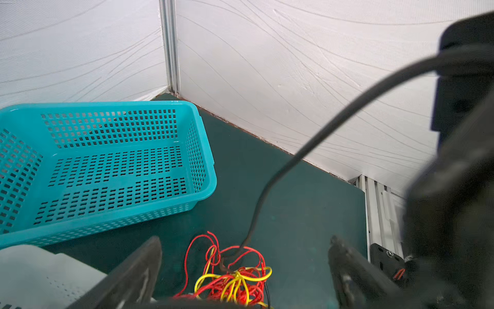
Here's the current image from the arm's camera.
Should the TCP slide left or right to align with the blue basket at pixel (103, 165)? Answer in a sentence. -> In this image, the blue basket at pixel (103, 165) sits on the gripper's left.
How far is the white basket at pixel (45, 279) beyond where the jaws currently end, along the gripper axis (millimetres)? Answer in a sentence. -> For the fingertips to be even with the white basket at pixel (45, 279), the arm must advance 56 millimetres.
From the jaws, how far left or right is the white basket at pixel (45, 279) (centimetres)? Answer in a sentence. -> The side offset from the fingertips to the white basket at pixel (45, 279) works out to 23.6 centimetres to the left.
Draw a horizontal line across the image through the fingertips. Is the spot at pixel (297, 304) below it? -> Yes.
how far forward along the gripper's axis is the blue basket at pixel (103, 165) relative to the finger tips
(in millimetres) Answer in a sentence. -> Projected onto the approach axis, the distance from the fingertips to the blue basket at pixel (103, 165) comes to 273 millimetres.
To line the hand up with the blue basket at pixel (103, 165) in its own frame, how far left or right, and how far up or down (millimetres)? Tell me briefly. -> It's 319 millimetres to the left and 121 millimetres down.
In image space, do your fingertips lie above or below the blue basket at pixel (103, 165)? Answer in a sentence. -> The fingertips appear below the blue basket at pixel (103, 165) in the image.
